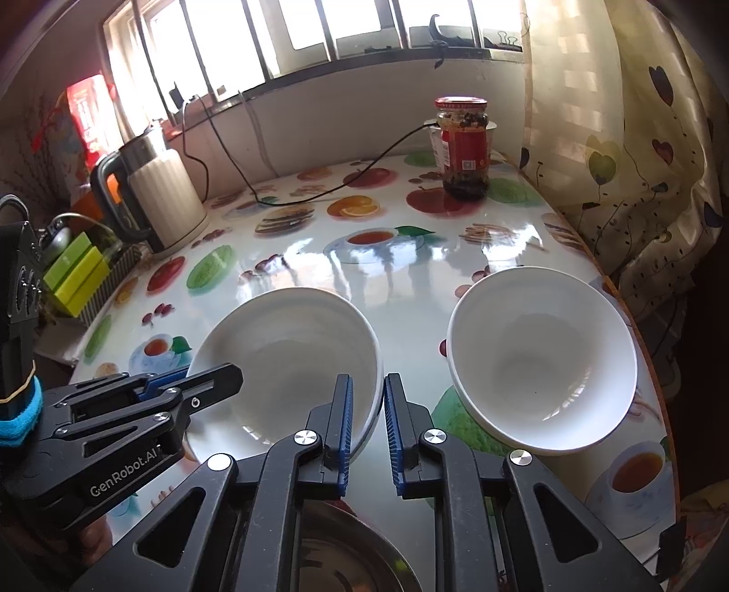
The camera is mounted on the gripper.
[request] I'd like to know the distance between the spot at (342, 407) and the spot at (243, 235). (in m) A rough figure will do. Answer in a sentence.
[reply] Between the spot at (342, 407) and the spot at (243, 235), the distance is 0.38 metres.
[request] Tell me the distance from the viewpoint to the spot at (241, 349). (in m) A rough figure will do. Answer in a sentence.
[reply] The depth of the spot at (241, 349) is 0.16 metres.
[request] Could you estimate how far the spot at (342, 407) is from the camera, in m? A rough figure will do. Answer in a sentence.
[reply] The spot at (342, 407) has a depth from the camera of 0.10 metres.
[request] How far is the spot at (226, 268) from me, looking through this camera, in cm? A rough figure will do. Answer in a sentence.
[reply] In this image, the depth of the spot at (226, 268) is roughly 34 centimetres.
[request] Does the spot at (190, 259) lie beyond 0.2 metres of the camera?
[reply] yes
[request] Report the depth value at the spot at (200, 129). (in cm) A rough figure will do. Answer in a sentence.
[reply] In camera coordinates, the spot at (200, 129) has a depth of 46 centimetres.
